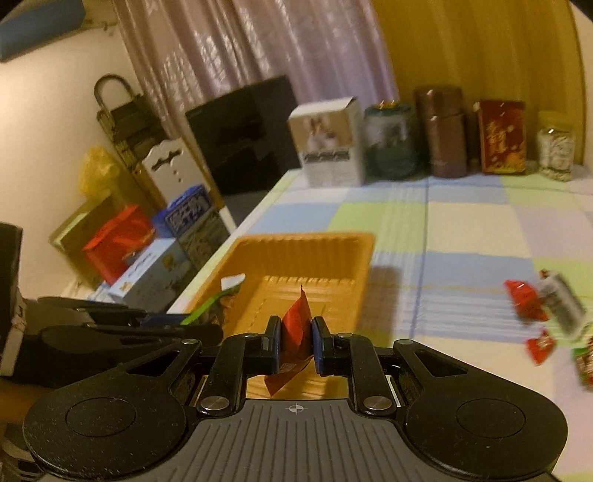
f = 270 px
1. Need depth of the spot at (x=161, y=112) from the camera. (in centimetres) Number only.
185.2
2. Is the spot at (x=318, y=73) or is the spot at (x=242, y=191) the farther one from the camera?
spot at (x=318, y=73)
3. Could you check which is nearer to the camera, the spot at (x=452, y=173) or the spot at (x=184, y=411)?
spot at (x=184, y=411)
